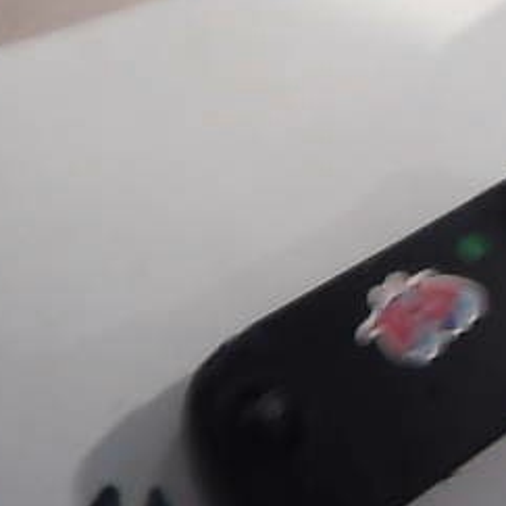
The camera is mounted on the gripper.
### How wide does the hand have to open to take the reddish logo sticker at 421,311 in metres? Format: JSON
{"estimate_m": 0.038}

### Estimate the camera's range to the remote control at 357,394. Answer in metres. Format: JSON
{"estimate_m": 0.341}

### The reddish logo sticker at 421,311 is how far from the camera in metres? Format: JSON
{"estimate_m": 0.364}

